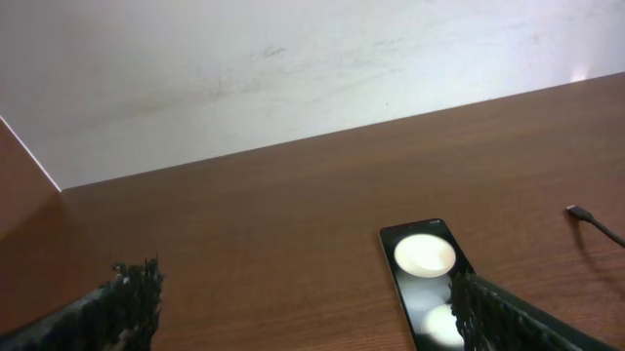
the phone left/right of gripper: Right
forward gap from the gripper tips along the gripper's axis to the phone: 16.4 centimeters
